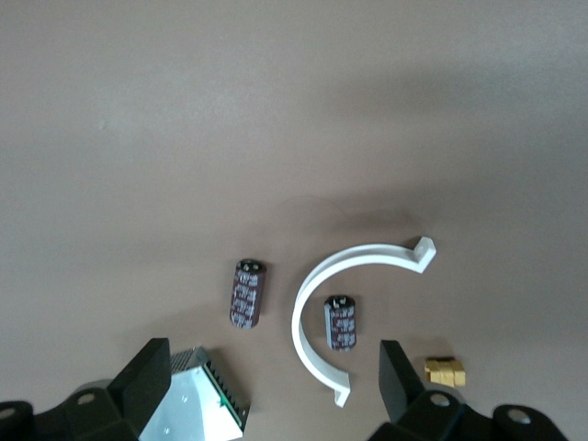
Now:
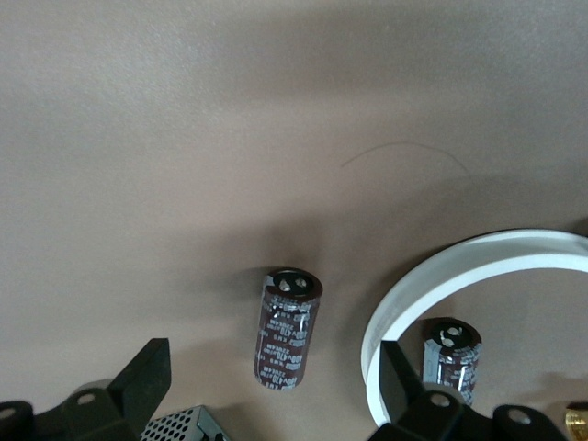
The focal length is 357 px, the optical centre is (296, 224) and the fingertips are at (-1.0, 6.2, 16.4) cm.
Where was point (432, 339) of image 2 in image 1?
[328, 303]
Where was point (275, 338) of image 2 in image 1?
[240, 296]
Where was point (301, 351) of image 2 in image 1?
[253, 304]
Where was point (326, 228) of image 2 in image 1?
[271, 238]
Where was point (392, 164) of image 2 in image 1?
[304, 206]
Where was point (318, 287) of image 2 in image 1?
[264, 268]
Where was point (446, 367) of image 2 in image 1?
[333, 319]
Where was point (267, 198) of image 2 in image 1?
[239, 221]
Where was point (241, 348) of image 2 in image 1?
[224, 308]
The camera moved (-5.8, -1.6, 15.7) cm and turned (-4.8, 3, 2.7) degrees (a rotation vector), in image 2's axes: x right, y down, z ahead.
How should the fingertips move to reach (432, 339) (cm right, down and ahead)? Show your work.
Same point in image 1: (328, 303)
Lens distortion: small
Corrected for the turn = (328, 303) rotated by (4.8, -3, -2.7) degrees = (312, 271)
Shift in x = 312 - 432 = -120 px
Pixels from centre = 312 - 296 = 16 px
Depth = (focal length * move right - pixels from centre * move ahead) / shift = (357 * (-5.8) - 16 * 15.7) / (-120) = (-2070.6 - 251.2) / (-120) = -2321.8 / (-120) = 19.3 cm
Right of the camera = (x - centre x) * depth / focal length = (432 - 296) * 19.3 / 357 = 7.4 cm
Down from the camera = (y - centre y) * depth / focal length = (339 - 224) * 19.3 / 357 = 6.2 cm
Offset = (right, down, depth) - fingertips = (7.4, 6.2, 19.3) - (-1.0, 6.2, 16.4) = (8.4, 0.0, 2.9) cm
Is that point where the fingertips would close? no
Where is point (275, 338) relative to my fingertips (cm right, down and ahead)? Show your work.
Same point in image 1: (240, 296)
Lens distortion: small
Corrected for the turn = (240, 296) rotated by (4.8, -3, -2.7) degrees = (224, 269)
Shift in y = 269 - 338 = -69 px
Pixels from centre = 269 - 224 = 45 px
Depth = (focal length * move down - pixels from centre * move ahead) / shift = (357 * (-1.6) - 45 * 15.7) / (-69) = (-571.2 - 706.5) / (-69) = -1277.7 / (-69) = 18.5 cm
Right of the camera = (x - centre x) * depth / focal length = (275 - 296) * 18.5 / 357 = -1.1 cm
Down from the camera = (y - centre y) * depth / focal length = (338 - 224) * 18.5 / 357 = 5.9 cm
Offset = (right, down, depth) - fingertips = (-1.1, 5.9, 18.5) - (-1.0, 6.2, 16.4) = (-0.1, -0.3, 2.1) cm
Is that point where the fingertips would close? no
